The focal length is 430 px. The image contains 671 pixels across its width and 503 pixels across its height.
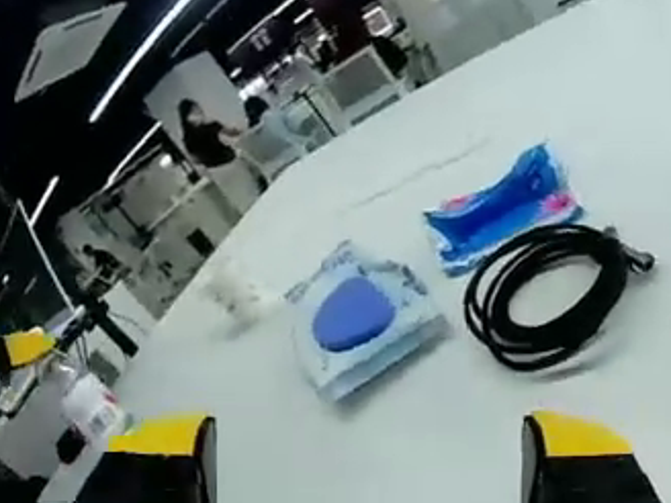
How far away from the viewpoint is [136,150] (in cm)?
525.7

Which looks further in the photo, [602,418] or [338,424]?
[338,424]

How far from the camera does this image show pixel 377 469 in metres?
0.247

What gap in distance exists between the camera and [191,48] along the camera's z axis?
566.3 cm

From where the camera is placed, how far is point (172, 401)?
1.713 ft

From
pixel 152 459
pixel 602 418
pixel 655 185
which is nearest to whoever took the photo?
pixel 152 459

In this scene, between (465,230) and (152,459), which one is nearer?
(152,459)

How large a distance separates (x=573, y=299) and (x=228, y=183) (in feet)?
13.038

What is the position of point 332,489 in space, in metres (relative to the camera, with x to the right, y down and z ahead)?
(-0.004, 0.157, 0.254)

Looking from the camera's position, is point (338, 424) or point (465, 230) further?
point (465, 230)

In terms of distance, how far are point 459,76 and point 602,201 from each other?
77.2 centimetres

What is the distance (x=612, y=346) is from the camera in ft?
0.658

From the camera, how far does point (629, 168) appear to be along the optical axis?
297mm

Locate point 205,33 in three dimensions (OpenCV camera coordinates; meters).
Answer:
(-1.961, -3.184, 5.601)

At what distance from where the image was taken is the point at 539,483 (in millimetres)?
76

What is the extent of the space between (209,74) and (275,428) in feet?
19.584

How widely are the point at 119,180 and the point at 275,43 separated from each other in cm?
290.2

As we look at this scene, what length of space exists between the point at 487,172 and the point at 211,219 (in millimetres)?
4591

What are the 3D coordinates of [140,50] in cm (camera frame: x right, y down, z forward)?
(-233.2, -232.4, 430.8)

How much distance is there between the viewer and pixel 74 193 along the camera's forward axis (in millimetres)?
5020

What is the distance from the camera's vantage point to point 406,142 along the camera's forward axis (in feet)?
2.555

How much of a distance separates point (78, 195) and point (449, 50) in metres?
5.214

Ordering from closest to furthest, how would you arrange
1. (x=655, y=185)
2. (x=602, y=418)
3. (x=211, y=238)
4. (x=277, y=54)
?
(x=602, y=418) → (x=655, y=185) → (x=277, y=54) → (x=211, y=238)
